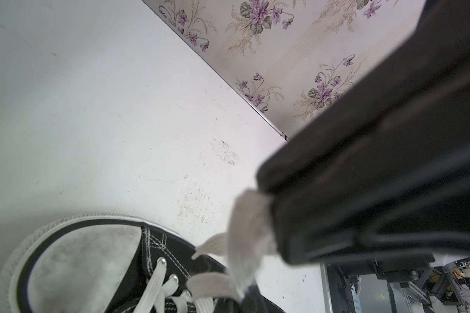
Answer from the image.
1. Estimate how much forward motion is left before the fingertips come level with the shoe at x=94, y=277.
0.014 metres
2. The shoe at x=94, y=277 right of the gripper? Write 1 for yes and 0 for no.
0
